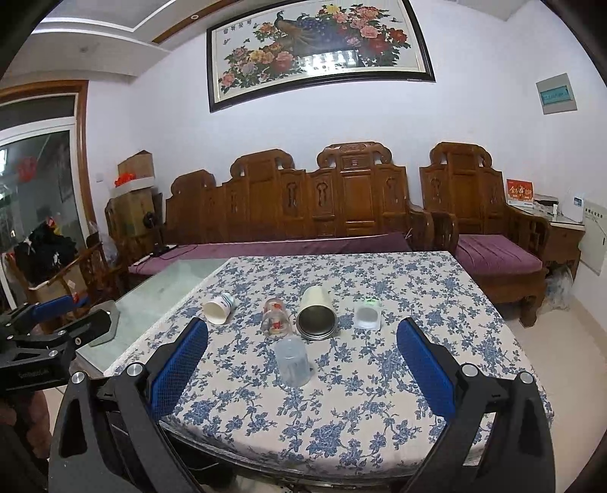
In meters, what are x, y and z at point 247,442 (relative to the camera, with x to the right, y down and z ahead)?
(-0.086, 0.293, 0.273)

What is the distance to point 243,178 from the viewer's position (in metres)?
1.733

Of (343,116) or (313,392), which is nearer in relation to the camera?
(313,392)

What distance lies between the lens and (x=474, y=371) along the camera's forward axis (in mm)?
61

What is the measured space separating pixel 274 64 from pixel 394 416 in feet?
6.887

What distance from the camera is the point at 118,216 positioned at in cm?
165.4

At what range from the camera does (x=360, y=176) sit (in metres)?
1.507

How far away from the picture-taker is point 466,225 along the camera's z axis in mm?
1333

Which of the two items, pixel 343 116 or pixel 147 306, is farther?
pixel 343 116

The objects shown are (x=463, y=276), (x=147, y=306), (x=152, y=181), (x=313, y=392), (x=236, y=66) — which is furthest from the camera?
(x=152, y=181)

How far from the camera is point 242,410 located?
0.336 meters

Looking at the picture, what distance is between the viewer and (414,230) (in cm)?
120.1

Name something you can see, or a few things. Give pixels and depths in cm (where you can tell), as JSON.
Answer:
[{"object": "frosted plastic cup", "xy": [292, 362], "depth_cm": 36.0}, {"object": "small clear cup", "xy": [367, 314]}, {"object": "white paper cup", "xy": [217, 308], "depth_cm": 58.5}, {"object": "cream steel-lined tumbler", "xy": [316, 313], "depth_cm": 51.8}]

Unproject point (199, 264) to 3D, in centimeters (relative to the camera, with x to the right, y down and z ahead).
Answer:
(-50.6, 4.3, 108.0)

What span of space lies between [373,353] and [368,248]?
93.3 centimetres

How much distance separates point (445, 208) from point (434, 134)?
1.769ft

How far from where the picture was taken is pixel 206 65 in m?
1.471

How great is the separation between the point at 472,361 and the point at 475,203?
1424 mm
